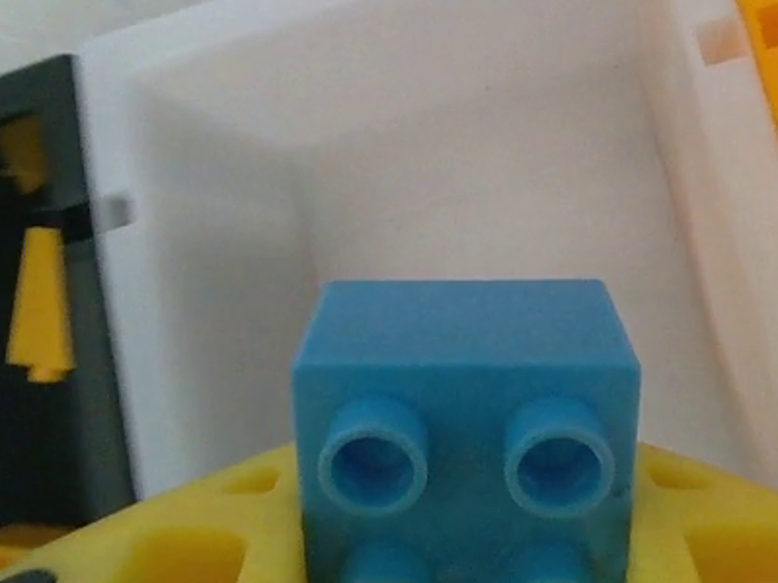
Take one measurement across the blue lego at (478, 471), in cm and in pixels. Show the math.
Physical size ≈ 3.1 cm
Endpoints: (299, 471), (632, 471)
Size in pixels = 632 - 299 = 333 px
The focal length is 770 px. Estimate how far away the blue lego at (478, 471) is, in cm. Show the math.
Depth = focal length * physical size / size in pixels = 770 * 3.1 / 333 = 7.2 cm
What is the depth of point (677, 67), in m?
0.142
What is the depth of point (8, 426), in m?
0.228
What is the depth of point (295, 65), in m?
0.163
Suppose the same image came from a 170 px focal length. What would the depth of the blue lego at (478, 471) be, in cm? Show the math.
Depth = focal length * physical size / size in pixels = 170 * 3.1 / 333 = 1.6 cm
